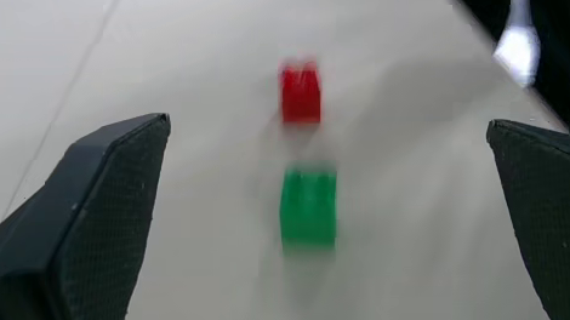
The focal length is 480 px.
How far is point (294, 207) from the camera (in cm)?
26.0
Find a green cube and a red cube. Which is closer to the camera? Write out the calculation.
Green cube: pixel (309, 205), depth ≈ 26.2 cm
Red cube: pixel (300, 91), depth ≈ 34.8 cm
Comparison: 26.2 < 34.8
Closer: green cube
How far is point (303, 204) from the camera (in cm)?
26.3
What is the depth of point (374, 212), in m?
0.29
